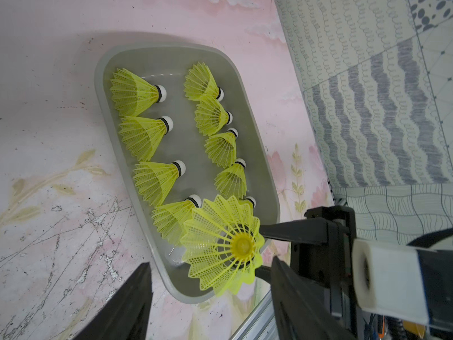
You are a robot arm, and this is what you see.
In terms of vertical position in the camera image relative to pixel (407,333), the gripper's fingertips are further up.
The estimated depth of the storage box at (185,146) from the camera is 348 millimetres.
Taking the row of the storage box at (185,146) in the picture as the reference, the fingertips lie below it.
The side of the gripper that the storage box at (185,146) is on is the left.
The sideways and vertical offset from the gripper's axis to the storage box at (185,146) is 48 millimetres to the left and 41 millimetres down.
